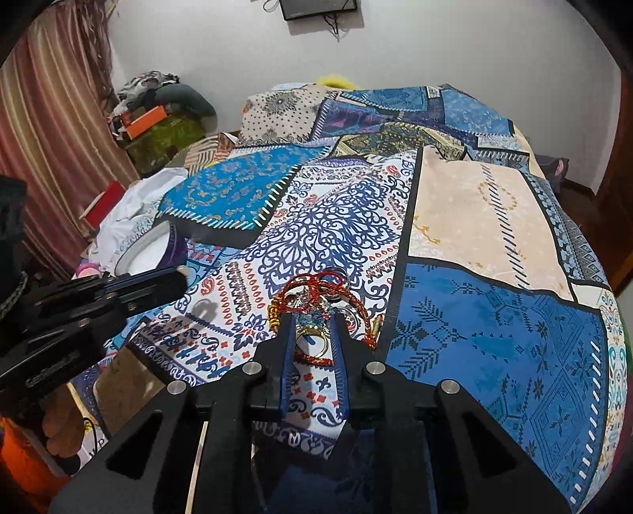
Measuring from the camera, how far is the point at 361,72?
103.8 cm

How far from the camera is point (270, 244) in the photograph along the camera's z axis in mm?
185

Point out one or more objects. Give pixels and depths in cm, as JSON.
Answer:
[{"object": "patchwork quilt", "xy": [495, 336], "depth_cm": 9.9}]

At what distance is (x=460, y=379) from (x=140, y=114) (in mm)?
1782

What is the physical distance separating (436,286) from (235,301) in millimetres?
131

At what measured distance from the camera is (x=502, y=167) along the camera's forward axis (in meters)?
0.25

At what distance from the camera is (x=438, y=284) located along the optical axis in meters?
0.13

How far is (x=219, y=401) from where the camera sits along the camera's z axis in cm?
6.0

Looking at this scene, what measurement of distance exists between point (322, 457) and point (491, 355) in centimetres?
9.3

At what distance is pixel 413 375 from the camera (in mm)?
94

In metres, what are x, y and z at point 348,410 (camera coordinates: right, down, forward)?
(0.012, 0.046, 0.065)

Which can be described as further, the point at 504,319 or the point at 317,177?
the point at 317,177

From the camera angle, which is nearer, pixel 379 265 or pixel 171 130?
pixel 379 265

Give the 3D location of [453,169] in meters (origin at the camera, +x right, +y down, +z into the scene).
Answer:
(0.178, -0.114, 0.247)

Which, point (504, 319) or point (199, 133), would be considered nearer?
point (504, 319)

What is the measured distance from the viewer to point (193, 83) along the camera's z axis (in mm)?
1247

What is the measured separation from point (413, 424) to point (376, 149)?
0.40 metres

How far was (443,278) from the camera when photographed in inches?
5.34
